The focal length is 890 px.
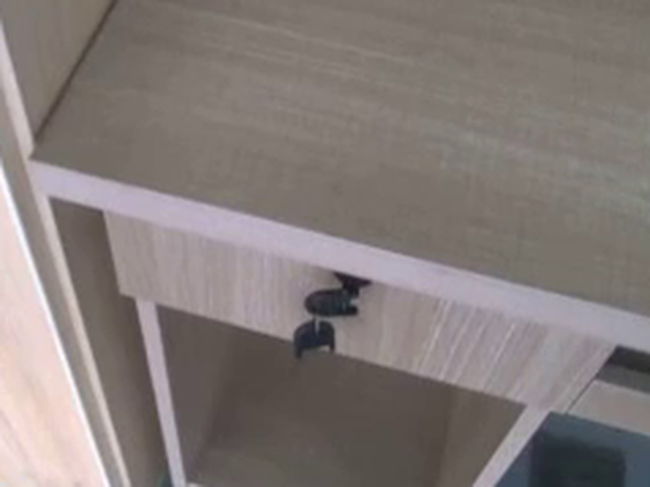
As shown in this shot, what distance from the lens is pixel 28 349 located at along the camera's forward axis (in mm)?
619

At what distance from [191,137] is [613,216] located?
8.49 inches

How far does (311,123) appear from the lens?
0.474m

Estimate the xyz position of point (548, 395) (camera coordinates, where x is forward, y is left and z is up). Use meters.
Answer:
(0.544, -0.132, -0.092)

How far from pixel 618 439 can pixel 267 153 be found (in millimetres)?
845

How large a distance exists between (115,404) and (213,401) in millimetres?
213

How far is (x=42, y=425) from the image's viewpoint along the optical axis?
2.456 ft

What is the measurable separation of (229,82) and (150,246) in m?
0.102

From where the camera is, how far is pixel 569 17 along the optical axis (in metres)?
0.537

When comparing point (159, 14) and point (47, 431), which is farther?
point (47, 431)

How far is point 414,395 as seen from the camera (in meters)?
1.007

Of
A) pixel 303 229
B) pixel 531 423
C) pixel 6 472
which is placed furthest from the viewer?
pixel 6 472

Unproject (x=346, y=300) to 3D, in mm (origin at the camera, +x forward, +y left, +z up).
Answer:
(473, -11, -31)

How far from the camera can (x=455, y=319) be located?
1.628 ft

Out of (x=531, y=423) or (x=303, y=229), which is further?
(x=531, y=423)

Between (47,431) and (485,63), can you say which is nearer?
(485,63)

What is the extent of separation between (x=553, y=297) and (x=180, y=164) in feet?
0.632

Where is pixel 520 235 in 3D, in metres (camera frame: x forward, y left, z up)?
(0.446, -0.094, 0.003)

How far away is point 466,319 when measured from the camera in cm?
49.4

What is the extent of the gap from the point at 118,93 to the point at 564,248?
0.242 meters

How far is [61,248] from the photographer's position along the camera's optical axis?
516 millimetres

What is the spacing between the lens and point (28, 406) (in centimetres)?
71.6

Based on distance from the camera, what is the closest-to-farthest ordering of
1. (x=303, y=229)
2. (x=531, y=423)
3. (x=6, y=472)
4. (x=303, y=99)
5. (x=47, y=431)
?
(x=303, y=229) < (x=303, y=99) < (x=531, y=423) < (x=47, y=431) < (x=6, y=472)
